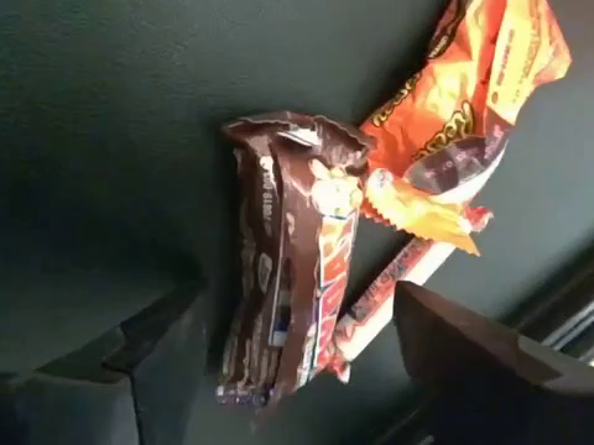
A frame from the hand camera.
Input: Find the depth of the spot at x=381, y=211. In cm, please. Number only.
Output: 10.9
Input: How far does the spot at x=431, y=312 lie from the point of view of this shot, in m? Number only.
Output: 0.085
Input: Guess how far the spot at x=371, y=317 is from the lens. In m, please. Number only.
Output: 0.136
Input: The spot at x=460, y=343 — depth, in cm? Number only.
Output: 7.5
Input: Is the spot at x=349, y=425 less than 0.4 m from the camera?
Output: yes
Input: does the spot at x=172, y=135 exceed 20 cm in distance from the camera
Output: no
